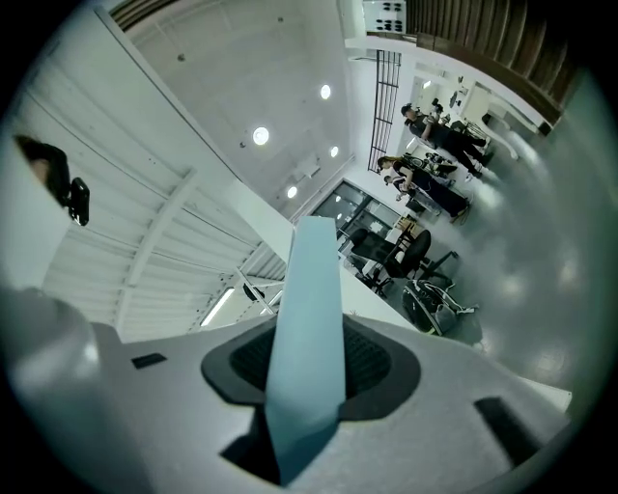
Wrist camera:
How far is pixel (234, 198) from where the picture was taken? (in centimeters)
142.7 cm
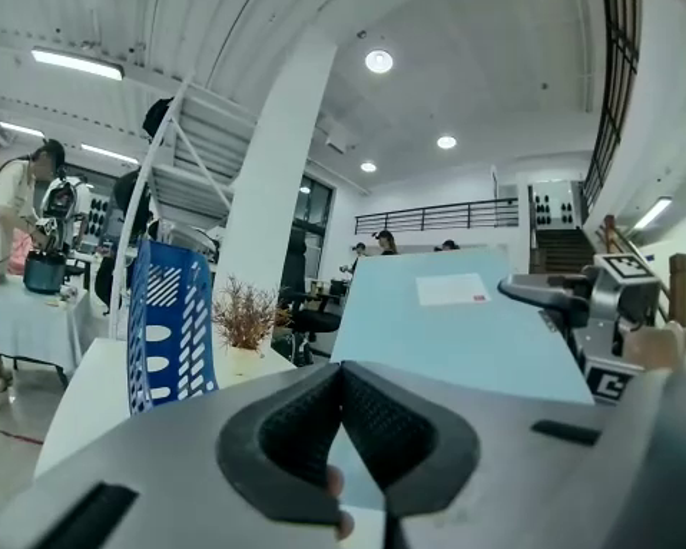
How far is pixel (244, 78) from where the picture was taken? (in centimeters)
161.0 cm
